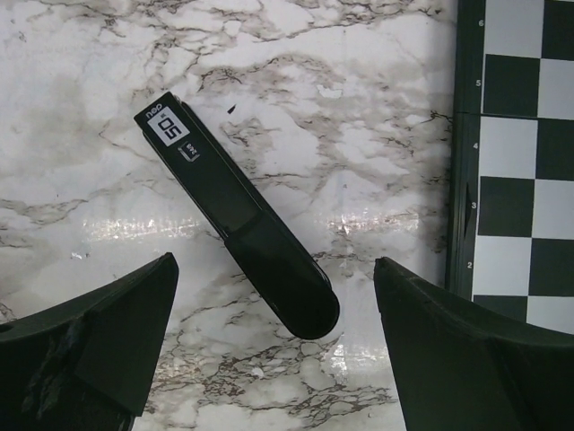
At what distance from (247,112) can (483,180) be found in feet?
0.48

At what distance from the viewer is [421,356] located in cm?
9.6

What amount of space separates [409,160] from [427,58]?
0.07 metres

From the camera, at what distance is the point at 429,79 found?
224mm

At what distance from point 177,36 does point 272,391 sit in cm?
22.6

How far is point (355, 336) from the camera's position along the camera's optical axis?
0.732 feet

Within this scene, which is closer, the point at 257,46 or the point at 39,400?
the point at 39,400

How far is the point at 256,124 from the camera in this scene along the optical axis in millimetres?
215

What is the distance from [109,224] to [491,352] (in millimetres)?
206

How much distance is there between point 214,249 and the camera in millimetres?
214

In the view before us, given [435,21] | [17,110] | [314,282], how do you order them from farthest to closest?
[435,21], [17,110], [314,282]

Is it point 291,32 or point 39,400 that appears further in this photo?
point 291,32

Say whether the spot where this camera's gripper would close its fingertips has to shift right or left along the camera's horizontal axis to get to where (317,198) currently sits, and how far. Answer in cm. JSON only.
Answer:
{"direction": "right", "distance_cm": 2.4}

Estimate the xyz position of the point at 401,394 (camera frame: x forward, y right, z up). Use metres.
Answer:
(0.113, 0.036, -0.056)

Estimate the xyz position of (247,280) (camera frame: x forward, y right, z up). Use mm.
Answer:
(216, -26, -37)

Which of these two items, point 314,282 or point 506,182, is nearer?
point 314,282

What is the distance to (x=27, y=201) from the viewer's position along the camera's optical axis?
204 millimetres

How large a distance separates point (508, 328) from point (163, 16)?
233 mm

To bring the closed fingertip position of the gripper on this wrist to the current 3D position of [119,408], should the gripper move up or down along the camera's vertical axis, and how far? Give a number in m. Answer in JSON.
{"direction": "down", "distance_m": 0.035}

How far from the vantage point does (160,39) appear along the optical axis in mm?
209

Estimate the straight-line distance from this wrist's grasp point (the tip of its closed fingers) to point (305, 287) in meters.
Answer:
0.02

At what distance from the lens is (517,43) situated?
206mm

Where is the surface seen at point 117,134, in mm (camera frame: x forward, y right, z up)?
(208, -102, 51)

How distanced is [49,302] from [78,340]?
159 mm

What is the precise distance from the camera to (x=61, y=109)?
0.672 ft

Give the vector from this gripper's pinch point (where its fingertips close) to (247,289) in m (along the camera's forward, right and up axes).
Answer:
(0.067, -0.020, -0.024)

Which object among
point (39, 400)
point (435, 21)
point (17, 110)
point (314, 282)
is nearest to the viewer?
point (39, 400)
